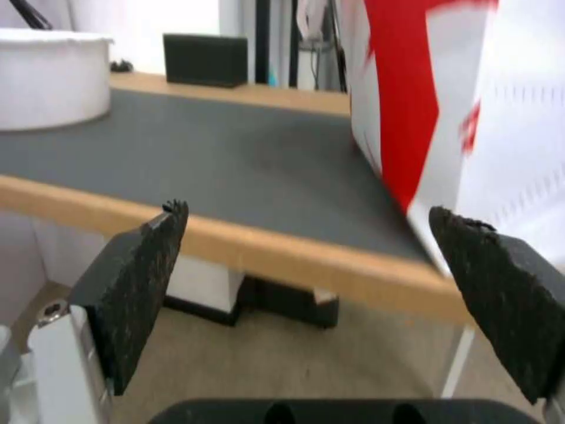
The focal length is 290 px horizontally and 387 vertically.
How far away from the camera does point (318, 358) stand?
1182 mm

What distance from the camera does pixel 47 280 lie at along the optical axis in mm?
1491

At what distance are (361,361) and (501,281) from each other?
1216mm

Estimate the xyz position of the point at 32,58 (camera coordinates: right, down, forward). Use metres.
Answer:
(-0.320, -0.148, 0.362)

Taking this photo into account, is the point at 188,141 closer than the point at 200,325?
Yes

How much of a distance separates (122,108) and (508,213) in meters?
0.585

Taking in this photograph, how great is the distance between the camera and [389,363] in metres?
1.195

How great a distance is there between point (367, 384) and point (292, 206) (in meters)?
1.036

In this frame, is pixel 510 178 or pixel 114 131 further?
pixel 114 131

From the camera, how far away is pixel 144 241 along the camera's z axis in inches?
3.78

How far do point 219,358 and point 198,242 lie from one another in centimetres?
103.2

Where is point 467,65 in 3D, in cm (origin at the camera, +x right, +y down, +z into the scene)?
(10.5, -6.3, 16.2)

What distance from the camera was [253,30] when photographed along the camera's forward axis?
3.553 ft

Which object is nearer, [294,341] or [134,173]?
[134,173]

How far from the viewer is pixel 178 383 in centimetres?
107.6

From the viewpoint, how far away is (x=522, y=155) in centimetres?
17.4

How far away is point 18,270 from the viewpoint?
1.336 meters
